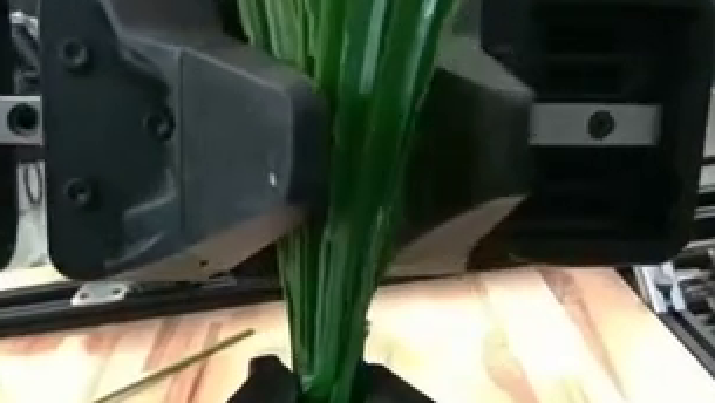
Tell me the distance from the viewpoint to the surface at column 556, row 29.
(A) 26.8 cm
(B) 16.7 cm
B
Tell me the distance from the viewpoint to the surface at column 179, row 73.
(A) 10.8 cm
(B) 7.0 cm
A
Tell me the distance from the viewpoint to the surface at column 486, row 357.
(A) 108.2 cm
(B) 23.3 cm
(C) 50.2 cm
(D) 10.8 cm
C
Tell me the distance from the viewpoint to the surface at column 254, row 97.
(A) 4.3 cm
(B) 2.0 cm
(C) 9.3 cm
C
